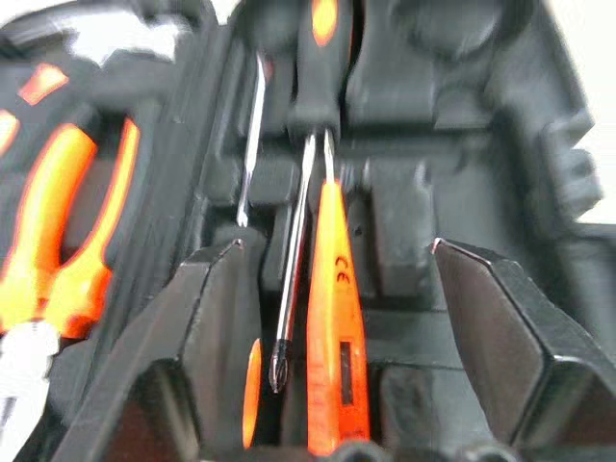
How far is the surface at (278, 167) away from the orange tester pen at (332, 328), in centimetres? A rough figure will do. Digits only. Answer: 7
Where along the depth axis is the surface at (425, 94), counting from the camera, in centimetres? A rough figure will do. Digits only. Answer: 15
Depth to the orange tester pen at (332, 328), please. [centimetres] A rough figure will do. Digits only. Answer: 11
Depth to the surface at (110, 241), please. [centimetres] A rough figure will do. Digits only. Answer: 14
